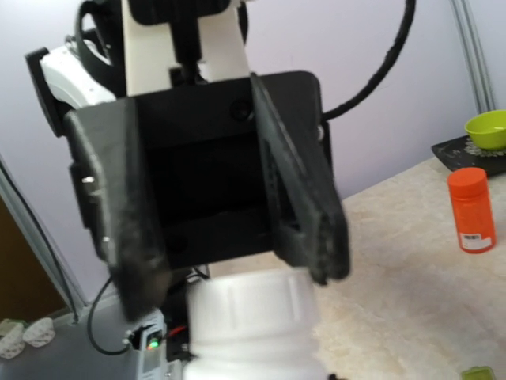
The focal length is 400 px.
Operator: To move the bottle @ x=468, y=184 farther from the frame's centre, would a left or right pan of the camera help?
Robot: Left.
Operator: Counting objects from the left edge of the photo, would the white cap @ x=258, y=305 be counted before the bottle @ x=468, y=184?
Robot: Yes.
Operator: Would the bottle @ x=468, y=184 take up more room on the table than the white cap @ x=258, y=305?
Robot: Yes.
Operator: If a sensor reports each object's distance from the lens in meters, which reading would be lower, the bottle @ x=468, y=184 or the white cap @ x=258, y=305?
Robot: The white cap.
